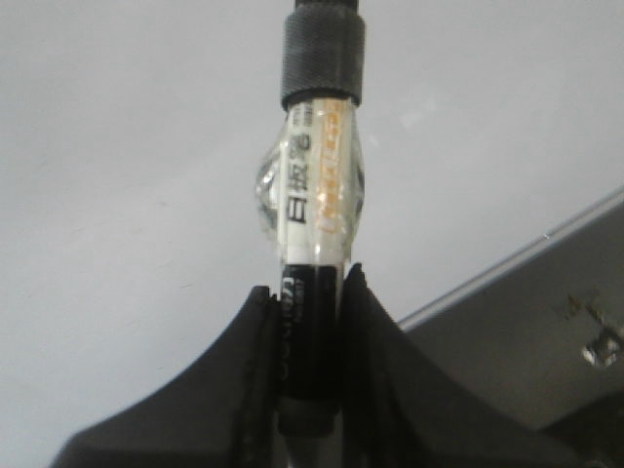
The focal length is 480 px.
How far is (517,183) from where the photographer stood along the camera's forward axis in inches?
14.65

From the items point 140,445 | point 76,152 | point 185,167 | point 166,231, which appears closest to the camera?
point 140,445

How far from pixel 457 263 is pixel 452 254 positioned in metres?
0.014

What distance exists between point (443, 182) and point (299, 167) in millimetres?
255

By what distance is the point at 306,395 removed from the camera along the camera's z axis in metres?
0.105

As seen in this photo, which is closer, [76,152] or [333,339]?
[333,339]

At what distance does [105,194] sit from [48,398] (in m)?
0.182

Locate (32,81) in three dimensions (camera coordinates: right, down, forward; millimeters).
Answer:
(-134, -63, 231)

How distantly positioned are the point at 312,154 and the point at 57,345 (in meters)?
0.296

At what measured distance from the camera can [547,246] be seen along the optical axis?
424 mm

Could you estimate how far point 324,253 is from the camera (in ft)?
0.357

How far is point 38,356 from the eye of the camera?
0.329 metres

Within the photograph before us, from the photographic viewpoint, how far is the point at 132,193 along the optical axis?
0.915 feet

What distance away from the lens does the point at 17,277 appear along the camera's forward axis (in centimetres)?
29.0

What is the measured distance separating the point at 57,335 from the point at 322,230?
286 millimetres

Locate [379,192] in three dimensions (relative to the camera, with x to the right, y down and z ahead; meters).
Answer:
(0.047, -0.014, 0.334)

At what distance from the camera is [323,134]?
11.2cm

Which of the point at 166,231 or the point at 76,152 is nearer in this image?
the point at 76,152

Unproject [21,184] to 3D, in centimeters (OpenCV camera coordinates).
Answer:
(-15.5, -1.5, 25.8)

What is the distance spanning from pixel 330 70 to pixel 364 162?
0.204 m

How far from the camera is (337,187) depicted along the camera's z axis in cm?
11.1

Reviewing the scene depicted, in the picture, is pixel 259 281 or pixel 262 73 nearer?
pixel 262 73

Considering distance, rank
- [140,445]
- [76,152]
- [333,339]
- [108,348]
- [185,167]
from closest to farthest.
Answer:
1. [140,445]
2. [333,339]
3. [76,152]
4. [185,167]
5. [108,348]
